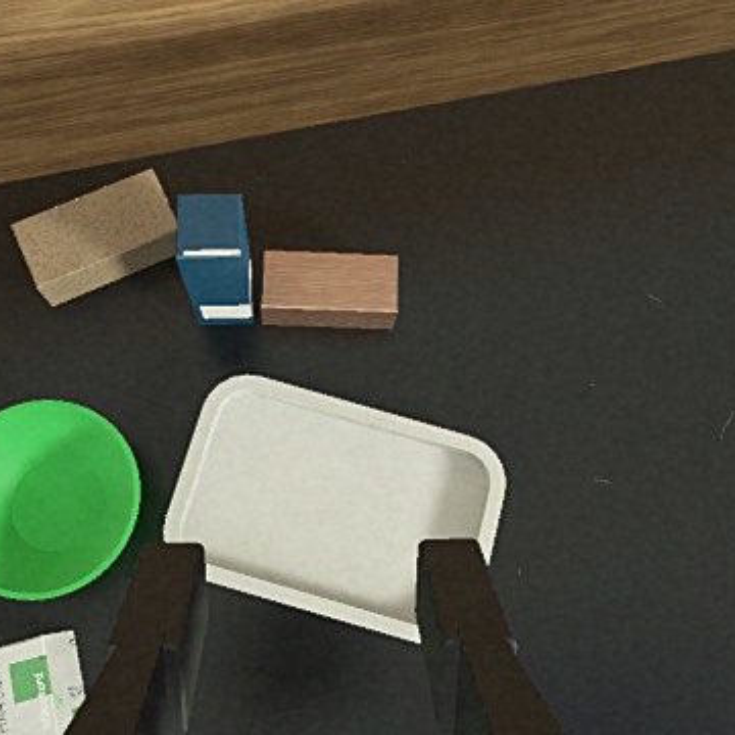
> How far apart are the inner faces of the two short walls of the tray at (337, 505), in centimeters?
12.4
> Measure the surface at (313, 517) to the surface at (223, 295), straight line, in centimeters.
10.5
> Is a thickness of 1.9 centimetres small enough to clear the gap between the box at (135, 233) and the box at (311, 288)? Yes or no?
Yes.
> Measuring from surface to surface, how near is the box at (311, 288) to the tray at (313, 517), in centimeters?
3.0
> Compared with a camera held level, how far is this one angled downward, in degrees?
74
